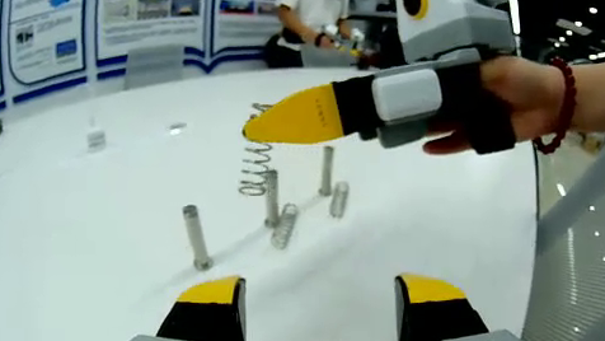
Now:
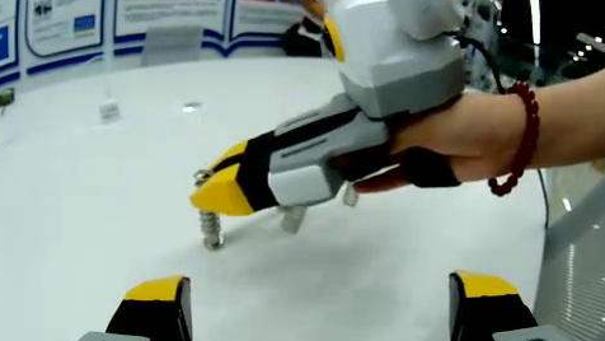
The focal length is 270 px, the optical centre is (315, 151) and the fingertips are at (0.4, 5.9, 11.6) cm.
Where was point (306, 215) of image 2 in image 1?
[294, 230]
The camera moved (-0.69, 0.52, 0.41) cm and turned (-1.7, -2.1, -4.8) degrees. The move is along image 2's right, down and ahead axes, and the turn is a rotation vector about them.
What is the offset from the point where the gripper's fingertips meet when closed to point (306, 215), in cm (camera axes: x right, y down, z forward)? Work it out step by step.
Match in image 1: (294, 230)
Lens distortion: small
Without the rotation = (294, 230) rotated by (1.7, 2.1, 4.8) degrees = (298, 220)
Disparity in x = 298 − 306 = -8 px, too small to triangulate
Depth by eye ≈ 25.2 cm
Right of the camera = (x − centre x) × depth / focal length = (306 − 315) × 25.2 / 270 = -0.8 cm
Down from the camera = (y − centre y) × depth / focal length = (215 − 151) × 25.2 / 270 = 6.0 cm
Offset = (right, down, depth) − fingertips = (-0.8, 6.0, 25.2) − (0.4, 5.9, 11.6) = (-1.2, 0.1, 13.6) cm
Between the fingers? no
